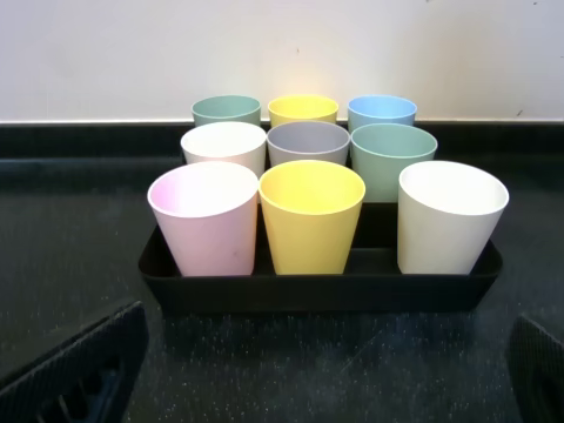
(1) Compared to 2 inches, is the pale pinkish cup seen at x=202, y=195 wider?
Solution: Yes.
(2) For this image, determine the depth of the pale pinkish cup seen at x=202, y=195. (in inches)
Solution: 11.6
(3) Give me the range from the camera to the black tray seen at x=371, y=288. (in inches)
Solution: 10.5
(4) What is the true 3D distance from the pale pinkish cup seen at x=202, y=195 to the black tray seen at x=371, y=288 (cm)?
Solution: 14.5
